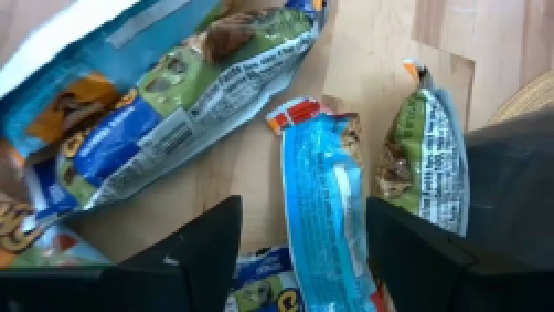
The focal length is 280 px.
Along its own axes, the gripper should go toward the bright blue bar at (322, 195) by 6 millimeters right and 6 millimeters up.
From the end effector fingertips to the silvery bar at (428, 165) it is 57 millimeters.
